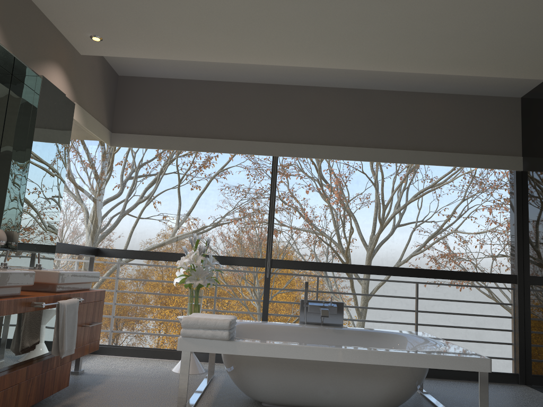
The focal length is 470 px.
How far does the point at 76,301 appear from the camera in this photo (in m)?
3.18

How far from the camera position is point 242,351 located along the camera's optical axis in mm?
2938

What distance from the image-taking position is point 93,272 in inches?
150

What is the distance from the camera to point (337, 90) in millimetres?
5171

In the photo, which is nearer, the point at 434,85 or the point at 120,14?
the point at 120,14

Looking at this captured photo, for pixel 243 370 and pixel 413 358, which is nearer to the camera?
pixel 413 358

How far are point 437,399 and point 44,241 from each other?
3446mm

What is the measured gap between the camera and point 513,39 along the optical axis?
3.53 meters

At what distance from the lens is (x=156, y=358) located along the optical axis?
4.79 m

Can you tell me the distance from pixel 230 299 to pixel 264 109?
425 cm

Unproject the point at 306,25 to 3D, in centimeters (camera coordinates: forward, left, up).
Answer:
(351, -26, 130)

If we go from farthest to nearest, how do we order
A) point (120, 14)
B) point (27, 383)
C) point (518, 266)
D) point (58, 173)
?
point (518, 266), point (58, 173), point (120, 14), point (27, 383)

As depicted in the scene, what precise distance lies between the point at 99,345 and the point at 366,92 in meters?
3.89

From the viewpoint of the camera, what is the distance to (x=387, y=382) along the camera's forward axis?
10.3ft

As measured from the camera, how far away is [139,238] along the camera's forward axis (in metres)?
7.20

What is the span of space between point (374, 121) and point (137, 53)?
2.53 metres

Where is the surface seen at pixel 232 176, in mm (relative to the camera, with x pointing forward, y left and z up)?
(7225, 599, 347)

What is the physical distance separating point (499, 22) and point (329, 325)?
110 inches

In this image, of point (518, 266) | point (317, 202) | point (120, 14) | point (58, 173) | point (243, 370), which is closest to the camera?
point (243, 370)

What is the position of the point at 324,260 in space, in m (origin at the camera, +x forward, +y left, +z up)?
(6.60, -0.74, -0.87)

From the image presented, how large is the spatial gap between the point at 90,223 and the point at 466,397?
14.3 m

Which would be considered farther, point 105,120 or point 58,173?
point 105,120

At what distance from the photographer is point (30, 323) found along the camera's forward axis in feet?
9.37
